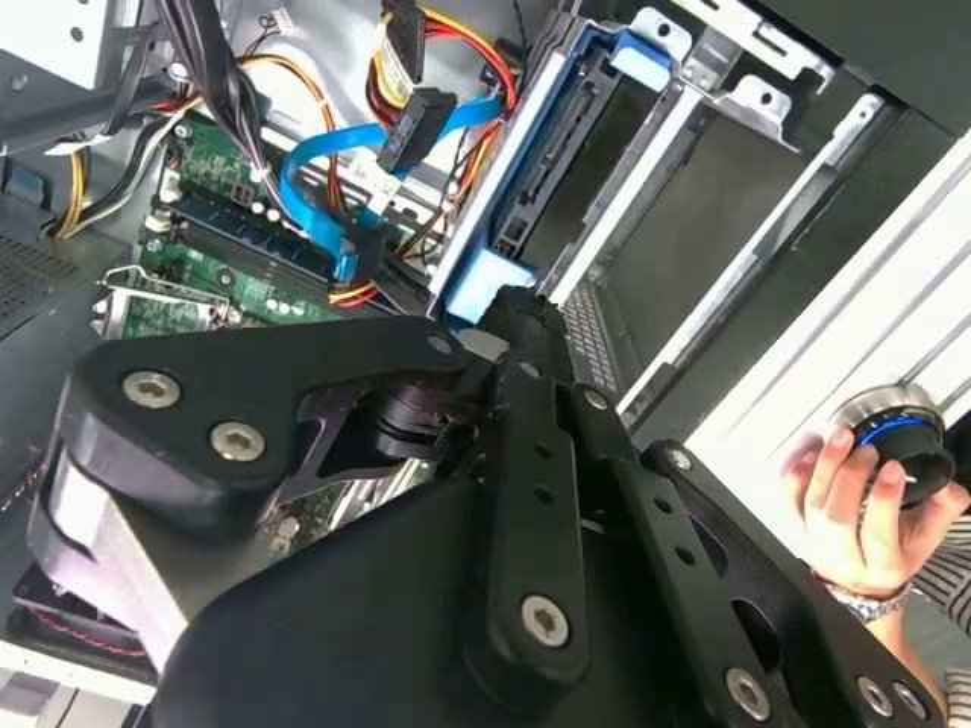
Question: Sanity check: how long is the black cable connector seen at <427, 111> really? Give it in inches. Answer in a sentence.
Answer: Measured end to end, the black cable connector seen at <427, 111> is approximately 0.9 in.

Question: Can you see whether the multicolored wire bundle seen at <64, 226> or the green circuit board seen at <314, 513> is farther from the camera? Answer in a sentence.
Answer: Of the multicolored wire bundle seen at <64, 226> and the green circuit board seen at <314, 513>, the more remote from the camera is the green circuit board.

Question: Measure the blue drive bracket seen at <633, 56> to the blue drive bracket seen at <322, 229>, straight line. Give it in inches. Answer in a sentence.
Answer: The 3D distance between the blue drive bracket seen at <633, 56> and the blue drive bracket seen at <322, 229> comes to 3.8 in.

